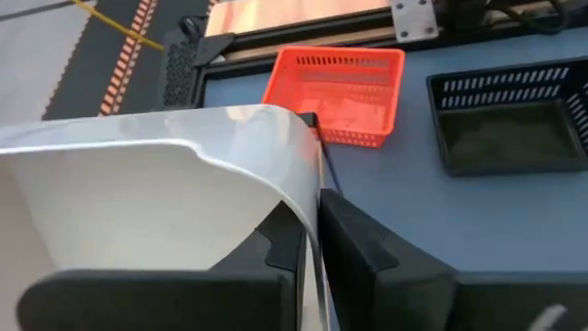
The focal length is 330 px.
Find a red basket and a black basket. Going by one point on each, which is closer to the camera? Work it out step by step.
Red basket: pixel (337, 83), depth ≈ 45.1 cm
Black basket: pixel (520, 115), depth ≈ 36.6 cm
Comparison: 36.6 < 45.1
Closer: black basket
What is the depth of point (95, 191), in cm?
15.6
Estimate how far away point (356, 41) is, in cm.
46.5
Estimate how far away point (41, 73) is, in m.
1.978
